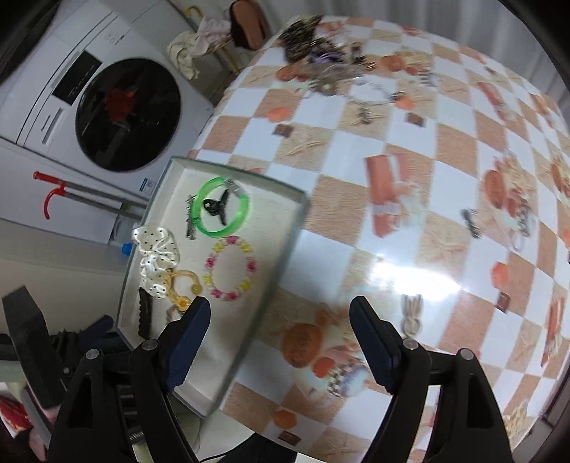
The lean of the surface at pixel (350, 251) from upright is 90 degrees.
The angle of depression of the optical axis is 69 degrees.
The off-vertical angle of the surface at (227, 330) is 88 degrees.
